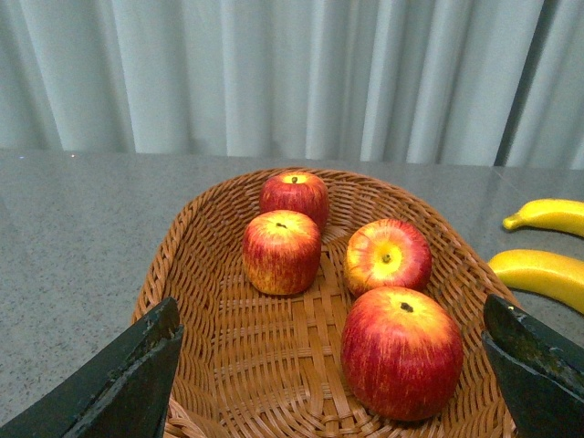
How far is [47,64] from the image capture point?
588 mm

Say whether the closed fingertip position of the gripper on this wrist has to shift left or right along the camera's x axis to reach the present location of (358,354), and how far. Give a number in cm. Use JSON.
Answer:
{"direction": "right", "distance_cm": 2.8}

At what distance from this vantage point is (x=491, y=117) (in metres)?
0.62

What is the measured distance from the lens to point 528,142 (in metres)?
0.64

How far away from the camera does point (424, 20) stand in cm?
56.3

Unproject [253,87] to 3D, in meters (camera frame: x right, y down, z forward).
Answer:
(-0.064, -0.228, 0.605)

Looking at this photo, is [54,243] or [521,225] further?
[521,225]

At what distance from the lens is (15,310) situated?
1.011ft

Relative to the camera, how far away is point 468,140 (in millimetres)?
651

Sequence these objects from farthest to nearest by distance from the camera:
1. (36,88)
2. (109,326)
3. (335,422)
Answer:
(36,88)
(109,326)
(335,422)

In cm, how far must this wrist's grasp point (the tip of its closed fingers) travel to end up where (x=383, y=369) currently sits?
11.2

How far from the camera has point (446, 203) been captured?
51.4 cm

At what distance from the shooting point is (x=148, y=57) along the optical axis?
579 mm

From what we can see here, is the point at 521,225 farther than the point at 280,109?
No

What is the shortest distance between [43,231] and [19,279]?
96 millimetres

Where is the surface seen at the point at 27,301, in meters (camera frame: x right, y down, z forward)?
(-0.232, 0.068, 0.317)

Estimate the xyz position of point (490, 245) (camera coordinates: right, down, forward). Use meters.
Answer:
(0.230, 0.025, 0.418)

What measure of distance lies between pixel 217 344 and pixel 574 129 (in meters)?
0.72

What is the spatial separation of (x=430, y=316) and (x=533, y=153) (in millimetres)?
614

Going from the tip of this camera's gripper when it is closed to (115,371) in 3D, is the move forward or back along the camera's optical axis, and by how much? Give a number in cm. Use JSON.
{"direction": "back", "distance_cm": 3.2}

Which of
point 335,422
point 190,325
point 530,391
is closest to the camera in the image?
point 530,391

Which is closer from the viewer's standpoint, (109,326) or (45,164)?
(109,326)

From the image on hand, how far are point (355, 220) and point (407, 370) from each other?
232 millimetres

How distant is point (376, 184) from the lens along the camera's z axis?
1.277 ft

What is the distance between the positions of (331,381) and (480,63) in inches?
22.91

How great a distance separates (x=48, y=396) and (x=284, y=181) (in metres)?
0.30

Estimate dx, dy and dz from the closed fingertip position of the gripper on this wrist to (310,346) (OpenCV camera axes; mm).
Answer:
(5, 67, 162)
